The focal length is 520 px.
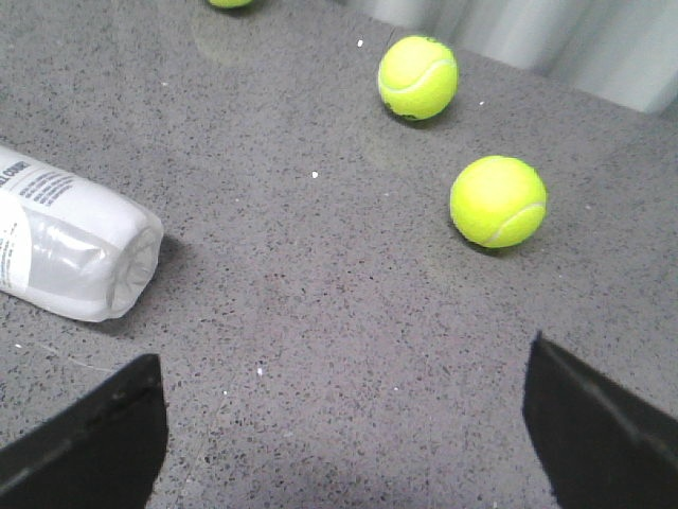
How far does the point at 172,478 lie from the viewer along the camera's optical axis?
27.3 cm

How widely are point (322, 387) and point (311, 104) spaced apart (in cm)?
25.4

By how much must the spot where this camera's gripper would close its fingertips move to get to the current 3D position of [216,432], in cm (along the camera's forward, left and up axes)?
(17.3, 6.9, -7.3)

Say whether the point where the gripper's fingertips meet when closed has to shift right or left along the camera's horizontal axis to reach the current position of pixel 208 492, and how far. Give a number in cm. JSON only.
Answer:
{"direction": "left", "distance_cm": 6.9}

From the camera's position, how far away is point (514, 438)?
320 mm

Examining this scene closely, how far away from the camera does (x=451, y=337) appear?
35.2 centimetres

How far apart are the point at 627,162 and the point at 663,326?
17.6cm

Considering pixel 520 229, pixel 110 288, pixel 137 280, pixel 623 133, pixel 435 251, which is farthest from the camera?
pixel 623 133

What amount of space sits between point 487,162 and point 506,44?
24.2 cm

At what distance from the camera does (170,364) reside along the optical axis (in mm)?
306

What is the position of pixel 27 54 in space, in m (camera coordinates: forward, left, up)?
(0.427, 0.250, 0.152)

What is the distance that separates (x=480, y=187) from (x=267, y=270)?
159 mm

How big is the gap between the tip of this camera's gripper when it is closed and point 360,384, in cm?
21.2

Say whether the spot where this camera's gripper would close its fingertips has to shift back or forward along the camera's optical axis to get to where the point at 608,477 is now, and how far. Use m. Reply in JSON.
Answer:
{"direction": "back", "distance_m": 0.033}

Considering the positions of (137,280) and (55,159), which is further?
(55,159)

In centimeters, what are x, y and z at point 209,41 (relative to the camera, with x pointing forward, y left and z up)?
(48.0, 11.6, 18.3)

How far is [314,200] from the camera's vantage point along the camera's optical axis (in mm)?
397

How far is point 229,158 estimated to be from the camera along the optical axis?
40.6cm

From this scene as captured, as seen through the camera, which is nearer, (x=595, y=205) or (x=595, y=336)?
(x=595, y=336)

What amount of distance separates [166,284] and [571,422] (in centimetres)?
28.3

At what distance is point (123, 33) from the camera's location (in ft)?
1.520

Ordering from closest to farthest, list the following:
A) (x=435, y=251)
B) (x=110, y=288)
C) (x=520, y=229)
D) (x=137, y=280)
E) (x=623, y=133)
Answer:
(x=110, y=288) → (x=137, y=280) → (x=520, y=229) → (x=435, y=251) → (x=623, y=133)

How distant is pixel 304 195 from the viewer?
398 millimetres

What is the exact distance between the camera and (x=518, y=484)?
30.5 cm

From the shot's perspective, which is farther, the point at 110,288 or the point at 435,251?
the point at 435,251

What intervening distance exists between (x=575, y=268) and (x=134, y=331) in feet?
1.061

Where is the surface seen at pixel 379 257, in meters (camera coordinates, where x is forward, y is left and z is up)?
(0.379, -0.032, -0.011)
